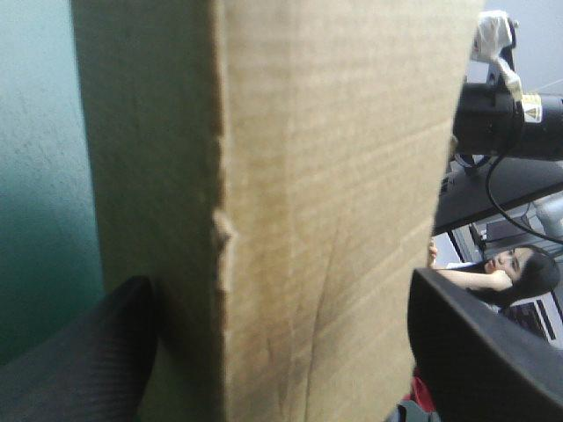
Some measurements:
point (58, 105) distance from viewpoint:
40.4 cm.
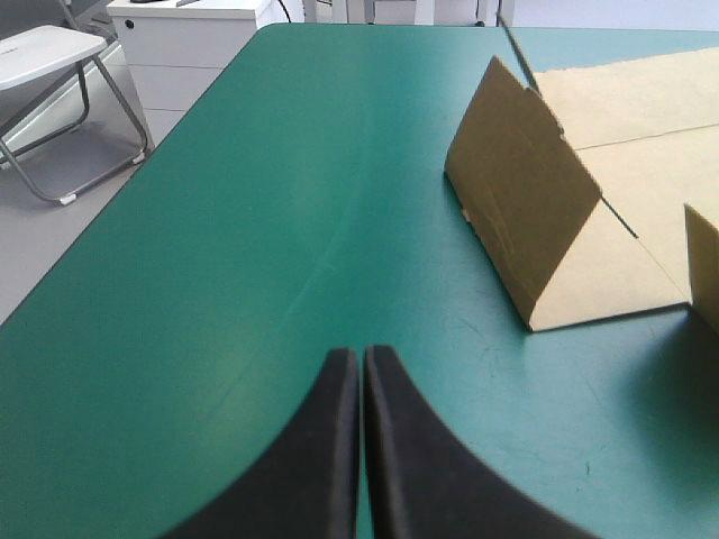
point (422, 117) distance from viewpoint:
54.2 cm.
